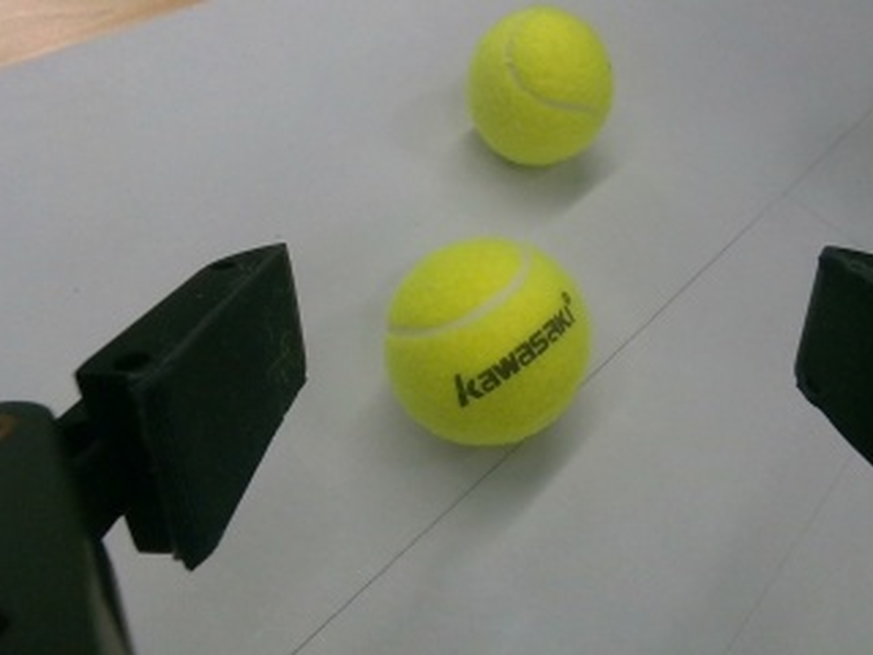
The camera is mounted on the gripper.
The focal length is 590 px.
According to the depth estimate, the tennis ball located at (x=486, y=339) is 164 millimetres from the camera.
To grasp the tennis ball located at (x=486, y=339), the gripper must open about 61 millimetres.
